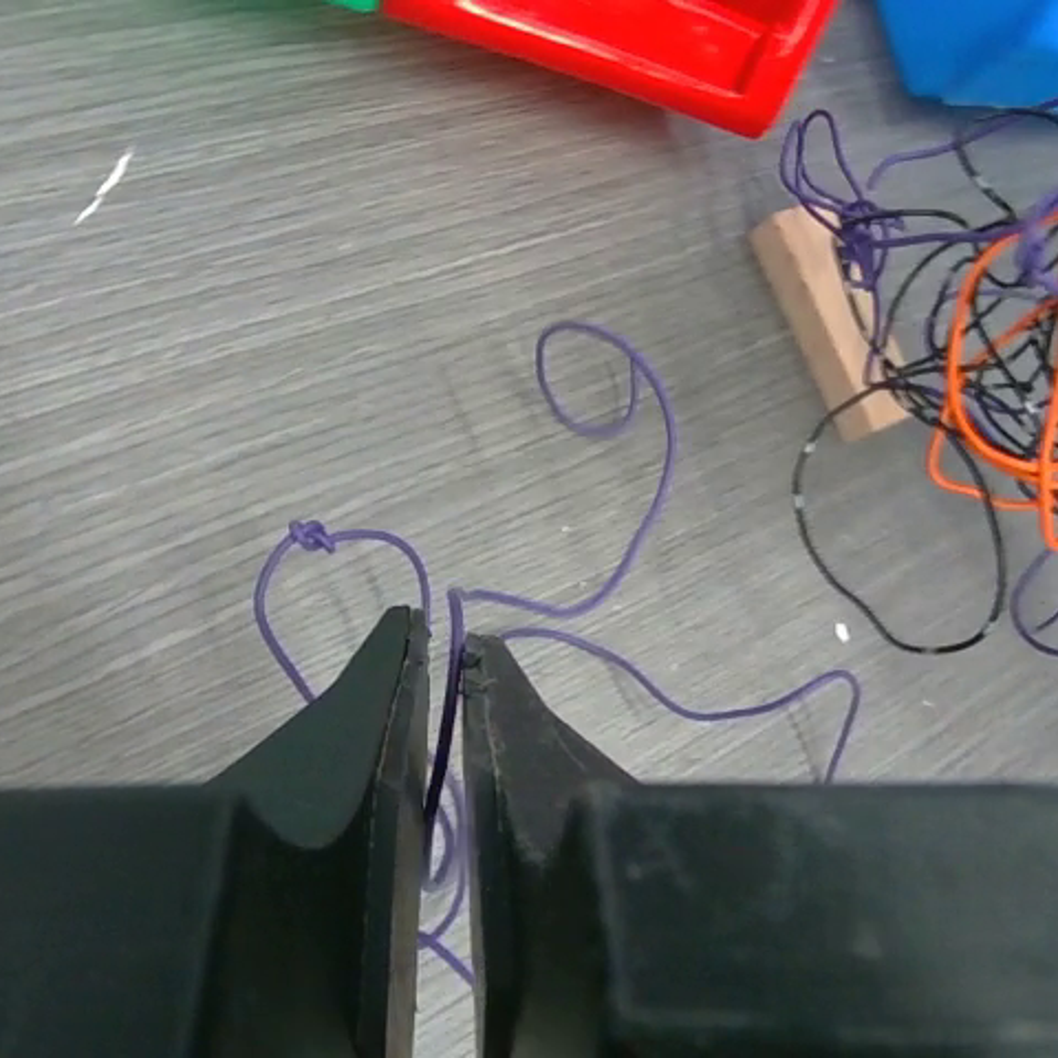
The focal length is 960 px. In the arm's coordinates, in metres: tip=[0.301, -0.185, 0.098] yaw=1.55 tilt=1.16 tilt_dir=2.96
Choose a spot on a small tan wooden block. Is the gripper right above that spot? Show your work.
Small tan wooden block: pixel (790, 241)
Where the gripper would land: (325, 696)
Offset right in the picture ≈ 0.137 m
Offset up in the picture ≈ 0.142 m
Picture right, in the arm's axes = (cos(yaw), sin(yaw)) = (cos(1.55), sin(1.55)) = (0.021, 1.000)
Picture up, in the arm's axes = (-sin(yaw), cos(yaw)) = (-1.000, 0.021)
Move = offset right × picture right + offset up × picture up = 0.137 × (0.021, 1.000) + 0.142 × (-1.000, 0.021) = (-0.139, 0.140) m
New position = tip + move = (0.301, -0.185) + (-0.139, 0.140) = (0.162, -0.045) m
Length of the move = √((-0.139)² + 0.140²) = 0.197 m
Lined up (within 0.02 m)? 0.197 ≥ 0.02, so no
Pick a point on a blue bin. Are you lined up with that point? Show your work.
Blue bin: pixel (990, 54)
Where the gripper would land: (325, 696)
Offset right in the picture ≈ 0.201 m
Offset up in the picture ≈ 0.207 m
Picture right, in the arm's axes = (cos(yaw), sin(yaw)) = (cos(1.55), sin(1.55)) = (0.021, 1.000)
Picture up, in the arm's axes = (-sin(yaw), cos(yaw)) = (-1.000, 0.021)
Move = offset right × picture right + offset up × picture up = 0.201 × (0.021, 1.000) + 0.207 × (-1.000, 0.021) = (-0.203, 0.205) m
New position = tip + move = (0.301, -0.185) + (-0.203, 0.205) = (0.098, 0.020) m
Length of the move = √((-0.203)² + 0.205²) = 0.289 m
Lined up (within 0.02 m)? 0.289 ≥ 0.02, so no
